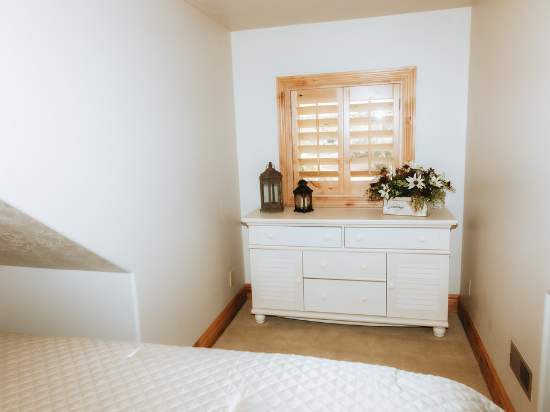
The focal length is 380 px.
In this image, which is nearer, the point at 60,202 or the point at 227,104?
the point at 60,202

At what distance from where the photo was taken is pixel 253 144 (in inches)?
121

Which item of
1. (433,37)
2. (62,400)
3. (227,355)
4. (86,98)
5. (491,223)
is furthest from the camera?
(433,37)

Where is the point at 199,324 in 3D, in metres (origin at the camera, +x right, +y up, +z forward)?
(-0.47, -0.74, 2.39)

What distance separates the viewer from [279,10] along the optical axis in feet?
8.20

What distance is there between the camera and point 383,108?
279 centimetres

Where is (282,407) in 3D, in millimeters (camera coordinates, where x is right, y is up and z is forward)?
(21, -531, 1007)

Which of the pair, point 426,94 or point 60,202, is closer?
point 60,202

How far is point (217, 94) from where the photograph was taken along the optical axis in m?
2.70

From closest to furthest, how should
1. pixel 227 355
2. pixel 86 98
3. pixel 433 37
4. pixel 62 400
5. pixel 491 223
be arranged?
pixel 62 400 → pixel 227 355 → pixel 86 98 → pixel 491 223 → pixel 433 37

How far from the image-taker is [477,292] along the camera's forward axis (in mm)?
2389

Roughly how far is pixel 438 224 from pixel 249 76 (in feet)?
5.79

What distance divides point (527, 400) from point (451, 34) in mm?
2234

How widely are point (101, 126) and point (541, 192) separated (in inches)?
68.2

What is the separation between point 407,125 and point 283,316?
1.64 m

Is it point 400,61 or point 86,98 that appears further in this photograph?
point 400,61

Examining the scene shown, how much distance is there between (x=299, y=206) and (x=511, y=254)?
139cm

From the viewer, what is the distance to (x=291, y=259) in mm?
2648

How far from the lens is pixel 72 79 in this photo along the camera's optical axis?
1413mm

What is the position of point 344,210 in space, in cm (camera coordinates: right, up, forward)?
(52, -3, 285)

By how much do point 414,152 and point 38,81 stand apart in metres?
2.36

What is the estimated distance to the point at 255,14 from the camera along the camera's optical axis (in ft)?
8.37

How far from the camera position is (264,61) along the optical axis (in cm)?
294
